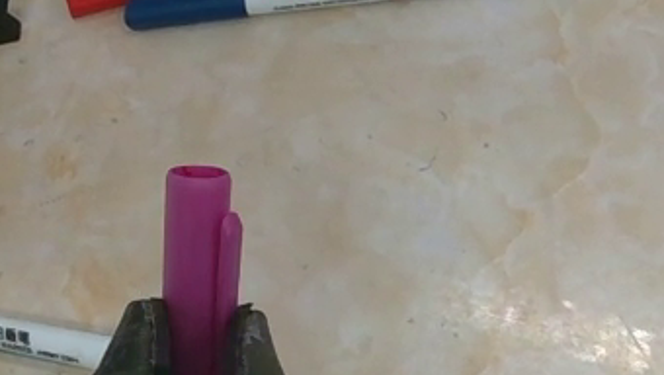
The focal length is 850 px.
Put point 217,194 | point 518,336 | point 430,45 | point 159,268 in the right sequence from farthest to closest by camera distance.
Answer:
point 430,45 → point 159,268 → point 518,336 → point 217,194

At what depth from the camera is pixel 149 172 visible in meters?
0.27

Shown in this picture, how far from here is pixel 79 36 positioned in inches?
11.59

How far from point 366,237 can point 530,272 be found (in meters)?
0.04

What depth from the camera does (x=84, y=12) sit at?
0.29 m

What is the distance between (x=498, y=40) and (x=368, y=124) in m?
0.05

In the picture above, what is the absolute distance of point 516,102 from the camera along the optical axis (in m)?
0.26

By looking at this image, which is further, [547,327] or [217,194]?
[547,327]

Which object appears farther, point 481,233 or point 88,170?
point 88,170

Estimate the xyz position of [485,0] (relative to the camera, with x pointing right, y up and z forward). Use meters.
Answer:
(0.047, 0.058, 0.279)

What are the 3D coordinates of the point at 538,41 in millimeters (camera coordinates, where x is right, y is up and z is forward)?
(61, 44, 270)

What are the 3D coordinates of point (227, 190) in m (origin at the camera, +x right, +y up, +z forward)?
(-0.017, 0.000, 0.136)

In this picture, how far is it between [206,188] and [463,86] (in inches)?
5.82

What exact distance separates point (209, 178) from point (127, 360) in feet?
0.11

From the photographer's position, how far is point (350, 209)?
251 mm

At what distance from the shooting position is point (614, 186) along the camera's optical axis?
0.25 m

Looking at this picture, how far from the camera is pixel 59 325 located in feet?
0.80

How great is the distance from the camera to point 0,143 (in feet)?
0.91

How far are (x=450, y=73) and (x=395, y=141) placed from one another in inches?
1.12

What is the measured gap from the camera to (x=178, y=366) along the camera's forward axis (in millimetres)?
141

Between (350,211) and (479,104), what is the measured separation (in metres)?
0.05

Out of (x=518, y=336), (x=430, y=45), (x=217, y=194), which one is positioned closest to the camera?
(x=217, y=194)

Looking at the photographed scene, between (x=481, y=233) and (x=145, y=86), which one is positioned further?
(x=145, y=86)
